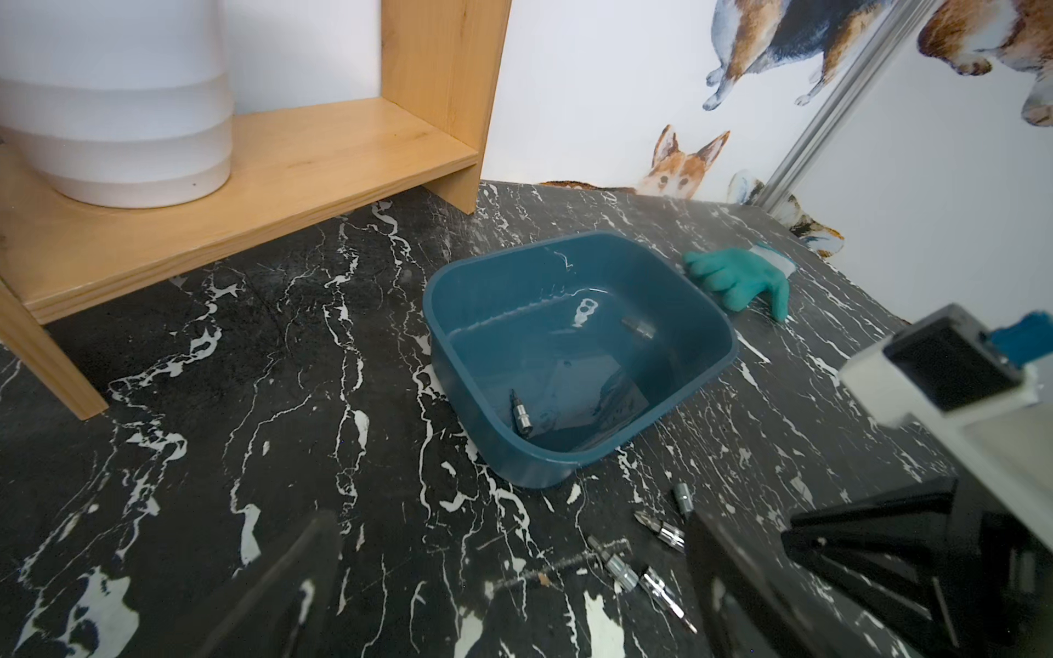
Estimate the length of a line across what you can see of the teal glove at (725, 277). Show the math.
Real span ≈ 13.5 cm
Opposite edges: (687, 269), (788, 291)
Apparent span = √((788 − 687)² + (291 − 269)²) = 103 px
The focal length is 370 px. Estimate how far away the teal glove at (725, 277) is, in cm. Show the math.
Distance from the camera = focal length × real span ÷ apparent span = 370 × 13.5 ÷ 103 = 48.5 cm
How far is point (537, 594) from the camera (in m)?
0.21
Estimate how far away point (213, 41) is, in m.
0.20
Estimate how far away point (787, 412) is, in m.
0.35
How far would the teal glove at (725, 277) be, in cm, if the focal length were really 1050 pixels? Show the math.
Distance from the camera = focal length × real span ÷ apparent span = 1050 × 13.5 ÷ 103 = 137.6 cm
